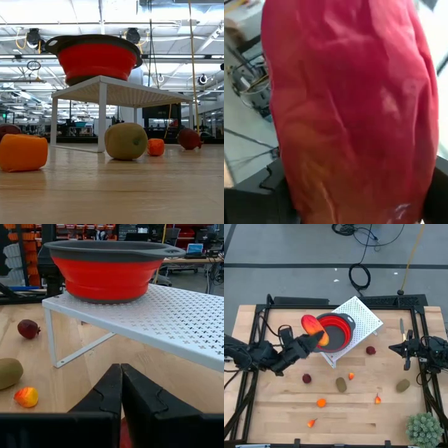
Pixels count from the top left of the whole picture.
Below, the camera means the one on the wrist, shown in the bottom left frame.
Prompt: Does the stand near [198, 323] lie left or right of the jaws?
Response: Right.

Prompt: After a 6.2 centimetres push forward along its pointing axis, is the end effector still shy of the stand near [198, 323]?
Response: Yes.

